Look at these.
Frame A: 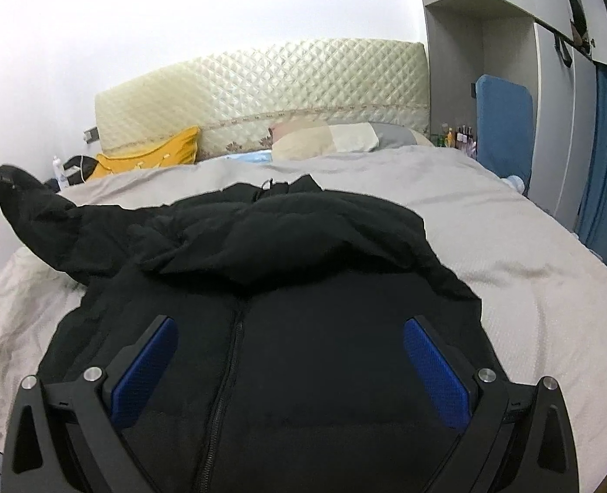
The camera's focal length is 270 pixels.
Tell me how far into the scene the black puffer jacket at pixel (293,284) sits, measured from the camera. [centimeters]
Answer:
31.5
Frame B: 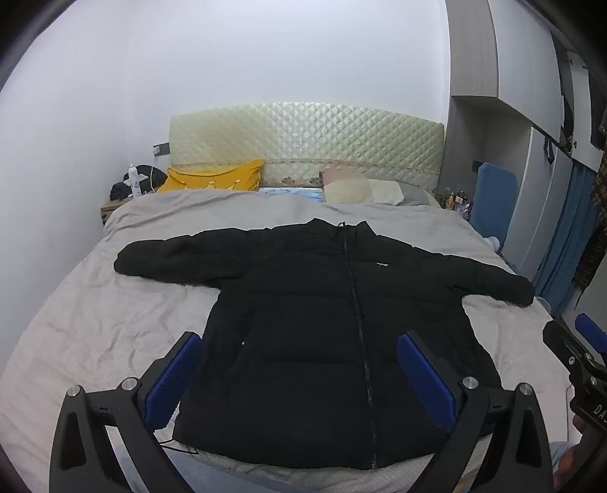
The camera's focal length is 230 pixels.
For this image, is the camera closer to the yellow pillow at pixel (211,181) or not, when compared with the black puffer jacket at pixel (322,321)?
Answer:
No
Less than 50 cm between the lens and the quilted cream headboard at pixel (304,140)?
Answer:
No
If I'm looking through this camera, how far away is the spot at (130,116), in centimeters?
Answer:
111.1
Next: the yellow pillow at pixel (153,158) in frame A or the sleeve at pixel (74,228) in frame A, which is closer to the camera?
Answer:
sleeve
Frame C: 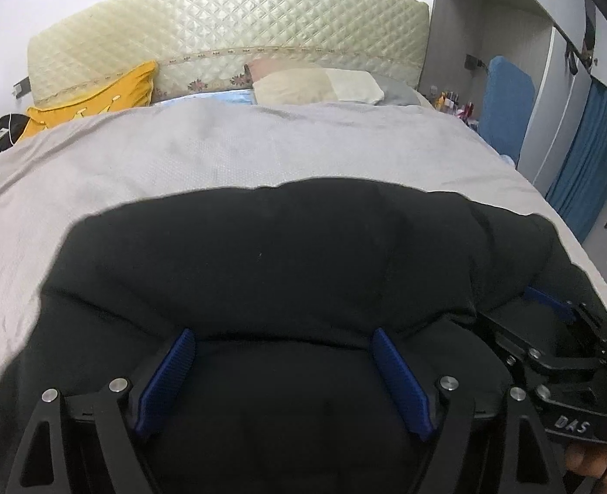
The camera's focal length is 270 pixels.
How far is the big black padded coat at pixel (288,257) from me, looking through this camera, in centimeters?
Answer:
11.7
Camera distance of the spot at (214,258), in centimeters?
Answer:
11.3
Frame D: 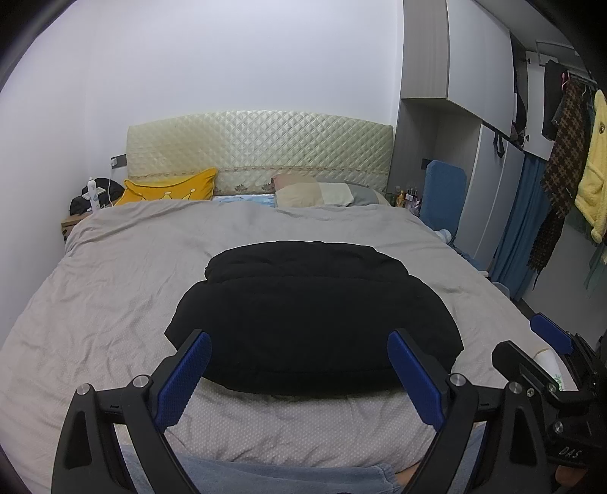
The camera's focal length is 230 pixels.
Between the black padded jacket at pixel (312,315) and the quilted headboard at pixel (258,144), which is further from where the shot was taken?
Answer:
quilted headboard
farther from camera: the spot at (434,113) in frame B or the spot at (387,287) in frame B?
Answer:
spot at (434,113) in frame B
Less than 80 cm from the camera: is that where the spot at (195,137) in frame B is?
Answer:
No
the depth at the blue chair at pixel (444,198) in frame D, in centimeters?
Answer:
114.5
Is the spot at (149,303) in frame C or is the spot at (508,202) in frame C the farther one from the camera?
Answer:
spot at (508,202) in frame C
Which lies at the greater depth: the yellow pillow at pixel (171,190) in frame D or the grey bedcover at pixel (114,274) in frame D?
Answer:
yellow pillow
